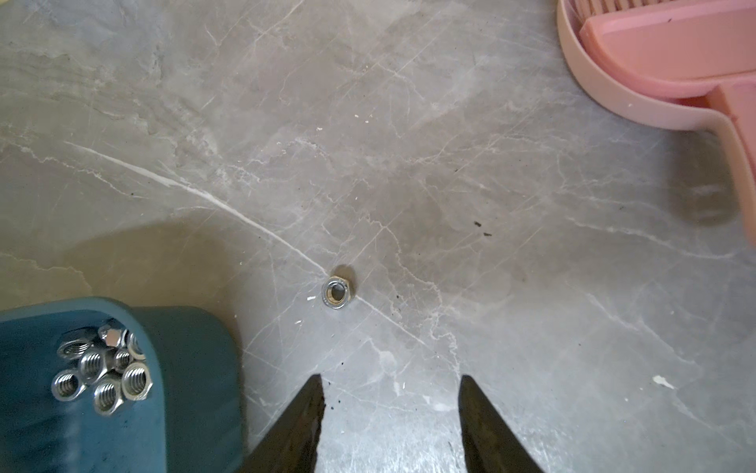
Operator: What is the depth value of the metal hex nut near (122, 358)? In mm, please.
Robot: Around 197mm.
